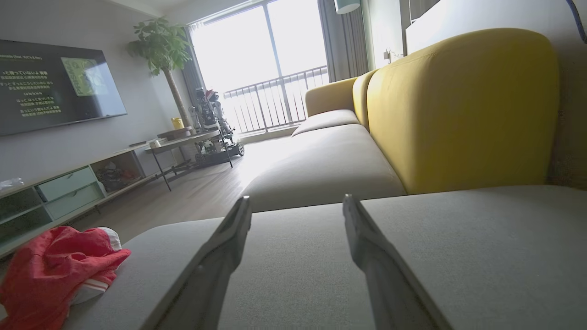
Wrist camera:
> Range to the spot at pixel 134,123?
9.4 feet
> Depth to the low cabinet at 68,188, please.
5.7 feet
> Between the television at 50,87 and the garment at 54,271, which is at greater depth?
the television
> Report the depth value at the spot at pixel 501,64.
1.5 feet
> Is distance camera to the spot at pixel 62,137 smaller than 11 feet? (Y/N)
Y
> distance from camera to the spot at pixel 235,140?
11.0 feet
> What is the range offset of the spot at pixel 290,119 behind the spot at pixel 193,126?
1.8 feet
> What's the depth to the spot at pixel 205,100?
9.6 feet
